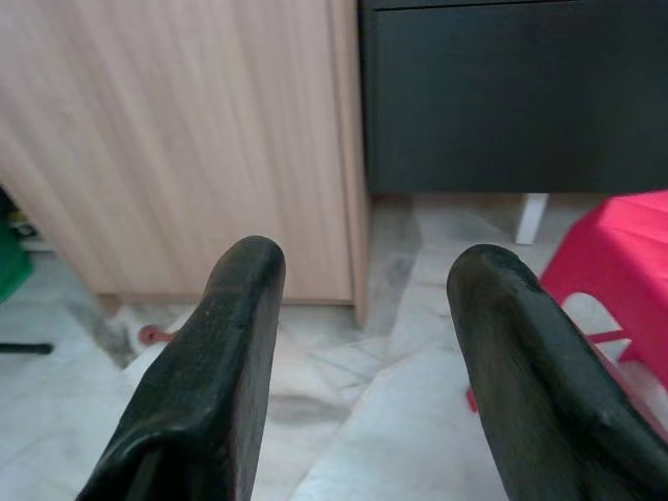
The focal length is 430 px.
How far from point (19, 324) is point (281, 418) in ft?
2.23

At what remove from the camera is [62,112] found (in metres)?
0.60

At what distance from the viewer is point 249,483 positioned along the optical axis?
73 millimetres

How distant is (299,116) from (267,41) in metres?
0.10

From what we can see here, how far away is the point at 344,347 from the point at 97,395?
495mm

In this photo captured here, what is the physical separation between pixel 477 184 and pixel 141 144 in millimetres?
594

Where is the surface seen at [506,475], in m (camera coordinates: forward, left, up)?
(0.077, -0.031, -0.042)

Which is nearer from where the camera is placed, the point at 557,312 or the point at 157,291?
the point at 557,312

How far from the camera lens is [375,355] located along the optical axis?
84.5 cm

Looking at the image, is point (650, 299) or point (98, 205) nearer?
point (650, 299)

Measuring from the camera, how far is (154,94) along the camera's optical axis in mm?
565

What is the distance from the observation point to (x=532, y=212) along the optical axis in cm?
96.9

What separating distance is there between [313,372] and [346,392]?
0.08 m

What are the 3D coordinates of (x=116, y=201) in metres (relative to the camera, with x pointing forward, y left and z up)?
(0.711, 0.370, 0.078)

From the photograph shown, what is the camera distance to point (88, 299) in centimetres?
101.4

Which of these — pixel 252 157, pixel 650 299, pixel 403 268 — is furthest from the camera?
pixel 403 268

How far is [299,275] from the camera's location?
79.5 centimetres

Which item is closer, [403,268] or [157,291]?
[157,291]

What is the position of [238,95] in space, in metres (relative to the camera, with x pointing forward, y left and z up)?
(0.554, 0.128, 0.199)

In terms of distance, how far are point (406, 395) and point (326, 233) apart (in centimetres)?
33.7

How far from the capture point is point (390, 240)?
1.09 metres

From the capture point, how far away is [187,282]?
84.5 centimetres

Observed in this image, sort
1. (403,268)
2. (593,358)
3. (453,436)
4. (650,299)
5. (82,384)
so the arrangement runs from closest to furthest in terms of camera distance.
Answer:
(593,358) < (650,299) < (453,436) < (82,384) < (403,268)
